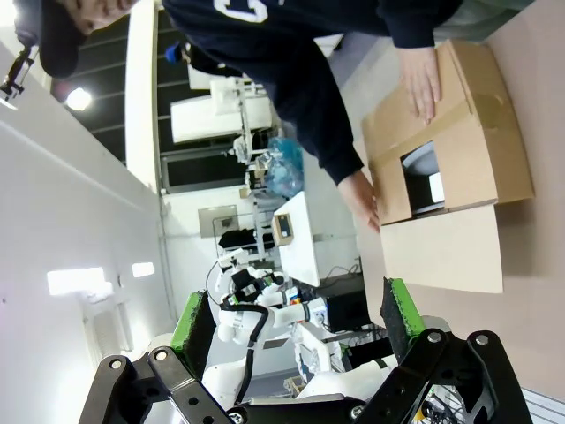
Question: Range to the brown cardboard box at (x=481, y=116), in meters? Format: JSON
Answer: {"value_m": 0.37}

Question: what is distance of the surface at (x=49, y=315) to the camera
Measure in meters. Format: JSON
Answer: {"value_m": 1.75}

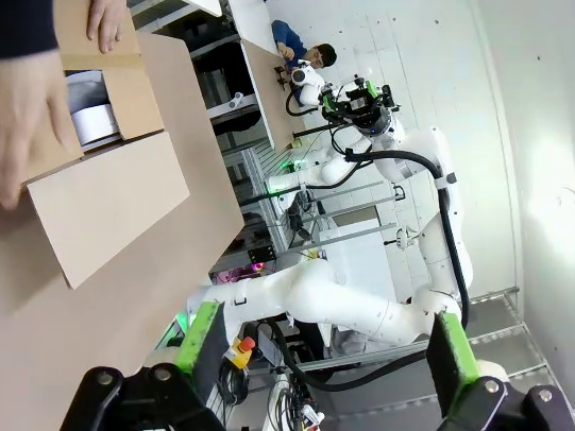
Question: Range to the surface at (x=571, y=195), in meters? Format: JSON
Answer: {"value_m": 2.12}

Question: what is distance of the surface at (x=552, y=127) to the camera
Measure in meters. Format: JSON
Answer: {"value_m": 2.18}

